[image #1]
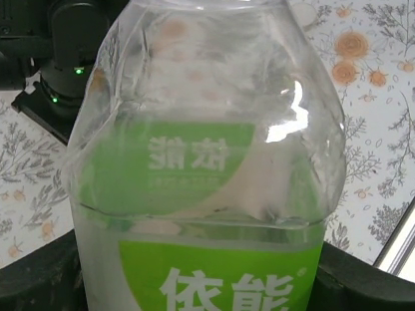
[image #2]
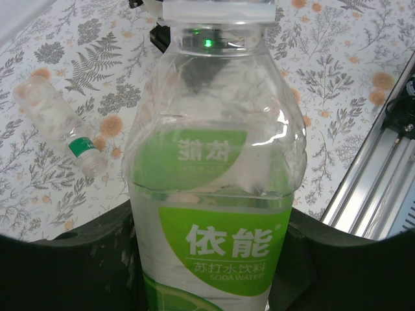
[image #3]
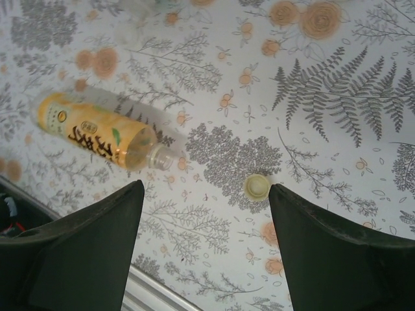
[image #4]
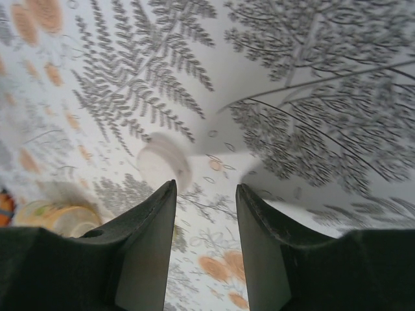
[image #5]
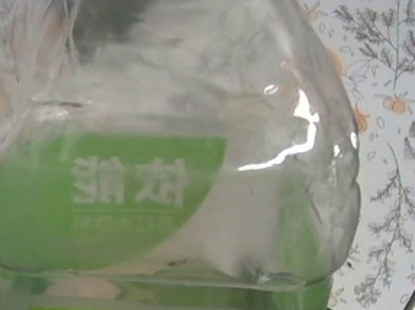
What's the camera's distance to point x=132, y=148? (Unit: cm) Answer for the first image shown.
Point x=132, y=148 sits about 7.0 centimeters away.
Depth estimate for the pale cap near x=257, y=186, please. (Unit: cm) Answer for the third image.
The pale cap near x=257, y=186 sits about 29.8 centimeters away.
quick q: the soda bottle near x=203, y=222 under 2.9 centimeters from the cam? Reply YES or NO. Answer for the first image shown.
NO
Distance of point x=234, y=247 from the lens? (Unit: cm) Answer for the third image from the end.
Depth: 31.0 centimeters.
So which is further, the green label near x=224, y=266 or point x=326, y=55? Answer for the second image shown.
I'd go with point x=326, y=55.
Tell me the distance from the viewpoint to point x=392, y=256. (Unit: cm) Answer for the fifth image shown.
Approximately 43.0 centimeters.
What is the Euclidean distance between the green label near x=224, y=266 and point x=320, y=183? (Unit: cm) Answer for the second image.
Roughly 37.0 centimeters in a straight line.
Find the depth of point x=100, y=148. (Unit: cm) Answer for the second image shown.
The camera is 44.4 centimeters from point x=100, y=148.
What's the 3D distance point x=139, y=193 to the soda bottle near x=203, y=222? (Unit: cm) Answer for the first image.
~1.3 centimeters
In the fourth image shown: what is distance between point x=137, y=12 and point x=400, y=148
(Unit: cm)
I'd say 13.2 centimeters.
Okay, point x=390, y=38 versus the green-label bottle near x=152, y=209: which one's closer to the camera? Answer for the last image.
Pretty sure it's the green-label bottle near x=152, y=209.
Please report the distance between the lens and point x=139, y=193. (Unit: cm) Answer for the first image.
7.0 centimeters from the camera.
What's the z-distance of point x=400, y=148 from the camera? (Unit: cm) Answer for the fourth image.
It's about 9.2 centimeters away.
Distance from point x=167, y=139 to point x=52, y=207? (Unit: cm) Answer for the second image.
I get 41.8 centimeters.
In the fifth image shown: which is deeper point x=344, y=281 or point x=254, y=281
I think point x=344, y=281.
